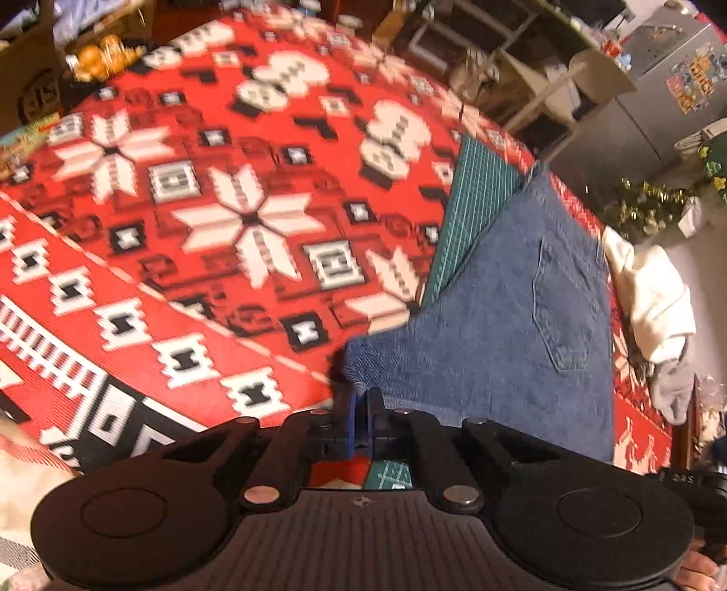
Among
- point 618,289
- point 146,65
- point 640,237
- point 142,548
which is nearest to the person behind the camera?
point 142,548

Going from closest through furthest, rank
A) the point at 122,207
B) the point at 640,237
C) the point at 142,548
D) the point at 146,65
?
1. the point at 142,548
2. the point at 122,207
3. the point at 146,65
4. the point at 640,237

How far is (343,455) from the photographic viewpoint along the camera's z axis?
0.100 m

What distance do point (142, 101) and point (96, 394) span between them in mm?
235

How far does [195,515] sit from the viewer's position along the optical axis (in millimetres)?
49

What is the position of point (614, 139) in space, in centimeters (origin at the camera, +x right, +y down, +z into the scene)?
(126.3, -89.2, 116.1)

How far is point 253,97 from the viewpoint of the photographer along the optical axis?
0.244 metres

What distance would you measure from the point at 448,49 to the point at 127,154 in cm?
194.8

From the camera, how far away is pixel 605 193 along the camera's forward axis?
135.6 centimetres

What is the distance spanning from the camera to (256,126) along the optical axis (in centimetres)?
23.4

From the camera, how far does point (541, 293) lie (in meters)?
0.289

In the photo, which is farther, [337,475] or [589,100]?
[589,100]

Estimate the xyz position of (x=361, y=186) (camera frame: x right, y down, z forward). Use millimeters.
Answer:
(0, -106, 258)

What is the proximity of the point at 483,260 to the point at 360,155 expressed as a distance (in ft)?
0.450

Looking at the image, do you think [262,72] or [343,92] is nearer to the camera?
[262,72]

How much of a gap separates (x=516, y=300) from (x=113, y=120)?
37.2 centimetres

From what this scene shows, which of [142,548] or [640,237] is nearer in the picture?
[142,548]

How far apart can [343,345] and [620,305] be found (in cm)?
46.0

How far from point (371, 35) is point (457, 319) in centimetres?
179.5

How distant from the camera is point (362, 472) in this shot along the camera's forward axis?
0.634ft

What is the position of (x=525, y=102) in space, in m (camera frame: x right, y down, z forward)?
(0.755, -0.998, 1.204)

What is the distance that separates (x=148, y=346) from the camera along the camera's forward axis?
0.520ft

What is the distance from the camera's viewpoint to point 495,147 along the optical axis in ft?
1.278
